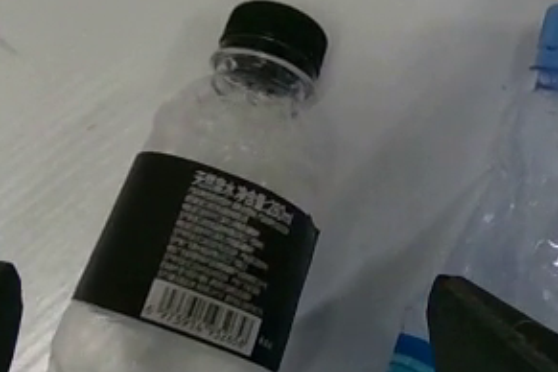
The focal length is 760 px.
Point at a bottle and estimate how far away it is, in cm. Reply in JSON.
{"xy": [177, 323], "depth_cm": 18.7}
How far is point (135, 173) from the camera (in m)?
0.20
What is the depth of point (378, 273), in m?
0.25
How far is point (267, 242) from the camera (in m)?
0.20
